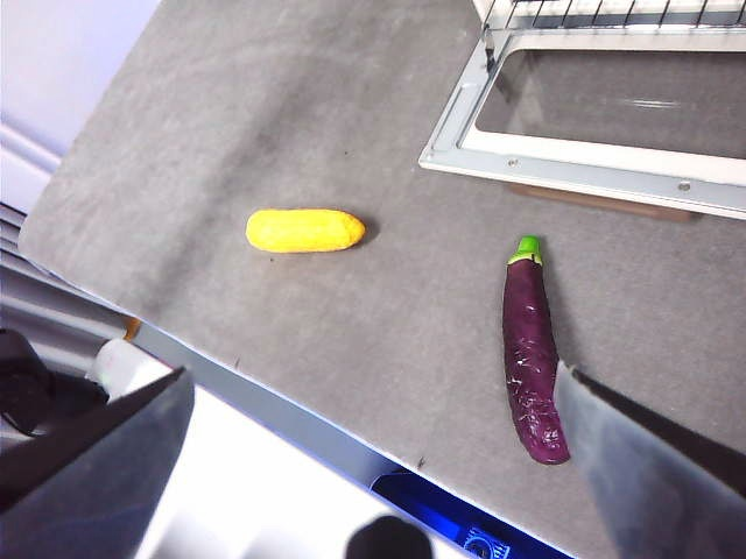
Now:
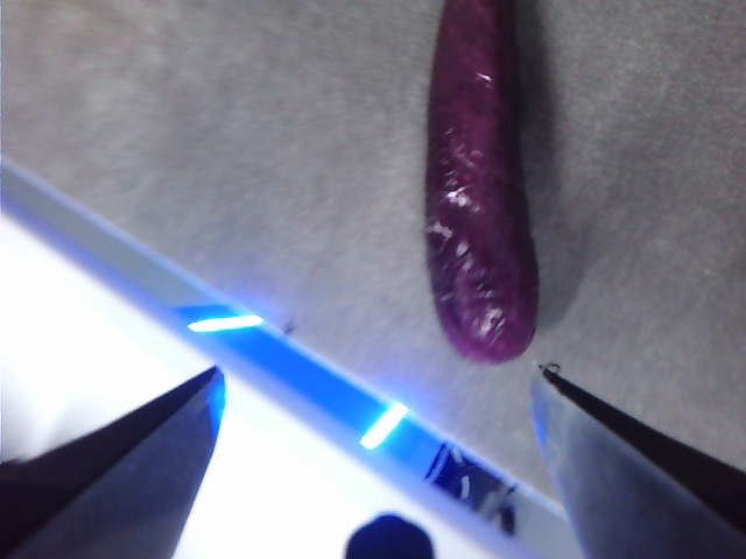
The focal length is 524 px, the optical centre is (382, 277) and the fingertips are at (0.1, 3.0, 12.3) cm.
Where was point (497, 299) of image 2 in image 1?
[551, 418]
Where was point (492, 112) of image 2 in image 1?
[537, 323]
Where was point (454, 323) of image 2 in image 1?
[528, 433]
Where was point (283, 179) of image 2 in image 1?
[417, 370]
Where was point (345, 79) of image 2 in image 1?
[453, 315]
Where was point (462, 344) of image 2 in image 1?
[534, 447]
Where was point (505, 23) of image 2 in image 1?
[538, 285]
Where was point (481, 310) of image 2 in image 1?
[543, 424]
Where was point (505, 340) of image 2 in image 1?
[559, 443]
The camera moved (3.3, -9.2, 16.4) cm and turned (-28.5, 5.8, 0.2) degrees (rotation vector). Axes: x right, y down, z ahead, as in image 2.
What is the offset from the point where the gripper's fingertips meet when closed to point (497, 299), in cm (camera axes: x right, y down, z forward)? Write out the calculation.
In image 1: (551, 418)
Lens distortion: small
Corrected for the turn = (551, 418) rotated by (28.5, -5.8, -0.2) degrees = (492, 151)
Disparity in y = 151 - 299 = -148 px
Pixels from centre = 151 - 277 = -126 px
Depth = (focal length * move down - pixels from centre * move ahead) / disparity = (524 * (-9.2) - (-126) * 16.4) / (-148) = (-4820.8 - (-2066.4)) / (-148) = -2754.4 / (-148) = 18.6 cm
Right of the camera = (x - centre x) * depth / focal length = (497 - 382) * 18.6 / 524 = 4.1 cm
Down from the camera = (y - centre y) * depth / focal length = (299 - 277) * 18.6 / 524 = 0.8 cm
From the fingertips = (right, down, depth) - fingertips = (4.1, 0.8, 18.6) - (0.1, 3.0, 12.3) = (4.0, -2.2, 6.3) cm
If I closed now, would that point be between the fingertips? no
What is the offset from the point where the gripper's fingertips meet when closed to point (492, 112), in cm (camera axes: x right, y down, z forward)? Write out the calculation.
In image 1: (537, 323)
Lens distortion: small
Corrected for the turn = (537, 323) rotated by (28.5, -5.8, -0.2) degrees = (490, 51)
Disparity in y = 51 - 112 = -61 px
Pixels from centre = 51 - 277 = -226 px
Depth = (focal length * move down - pixels from centre * move ahead) / disparity = (524 * (-9.2) - (-226) * 16.4) / (-61) = (-4820.8 - (-3706.4)) / (-61) = -1114.4 / (-61) = 18.3 cm
Right of the camera = (x - centre x) * depth / focal length = (492 - 382) * 18.3 / 524 = 3.8 cm
Down from the camera = (y - centre y) * depth / focal length = (112 - 277) * 18.3 / 524 = -5.8 cm
From the fingertips = (right, down, depth) - fingertips = (3.8, -5.8, 18.3) - (0.1, 3.0, 12.3) = (3.7, -8.8, 6.0) cm
If I closed now, would that point be between the fingertips? no
